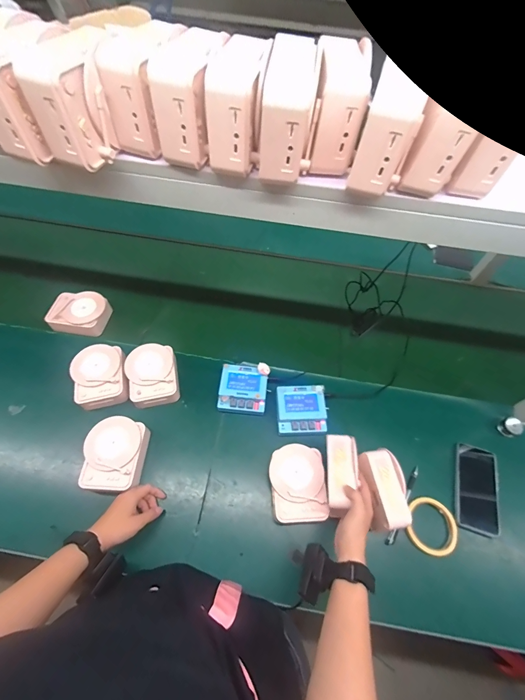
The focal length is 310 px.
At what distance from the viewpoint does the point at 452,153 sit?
31.4 centimetres

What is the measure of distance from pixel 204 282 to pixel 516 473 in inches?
34.91

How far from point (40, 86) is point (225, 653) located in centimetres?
57.0

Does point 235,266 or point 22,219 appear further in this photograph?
point 22,219

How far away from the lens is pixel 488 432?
0.678m

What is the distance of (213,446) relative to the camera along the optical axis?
645 mm

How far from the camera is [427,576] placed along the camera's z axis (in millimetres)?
607

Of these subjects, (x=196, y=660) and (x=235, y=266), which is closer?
(x=196, y=660)

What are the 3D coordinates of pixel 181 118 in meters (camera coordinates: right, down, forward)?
(-0.085, -0.243, 0.321)

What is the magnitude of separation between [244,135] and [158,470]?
0.585 meters

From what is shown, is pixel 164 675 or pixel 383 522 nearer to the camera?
pixel 164 675

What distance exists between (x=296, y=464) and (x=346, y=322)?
426 mm

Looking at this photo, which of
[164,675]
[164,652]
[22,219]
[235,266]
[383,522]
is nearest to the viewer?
[164,675]

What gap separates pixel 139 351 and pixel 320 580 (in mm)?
548

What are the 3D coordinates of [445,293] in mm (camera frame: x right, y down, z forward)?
(573, -177, 962)

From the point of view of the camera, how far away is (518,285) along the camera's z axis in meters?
0.860

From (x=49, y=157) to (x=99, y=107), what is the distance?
8.8 cm

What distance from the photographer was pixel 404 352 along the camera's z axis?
2.565 ft

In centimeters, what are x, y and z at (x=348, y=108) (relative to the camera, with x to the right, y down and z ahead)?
(8.7, -24.5, 31.0)

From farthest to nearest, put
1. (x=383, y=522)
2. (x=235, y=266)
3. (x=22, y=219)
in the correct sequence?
1. (x=22, y=219)
2. (x=235, y=266)
3. (x=383, y=522)

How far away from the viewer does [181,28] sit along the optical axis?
13.18 inches

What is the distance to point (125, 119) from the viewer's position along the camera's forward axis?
34.3 cm

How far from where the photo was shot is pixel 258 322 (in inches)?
32.84
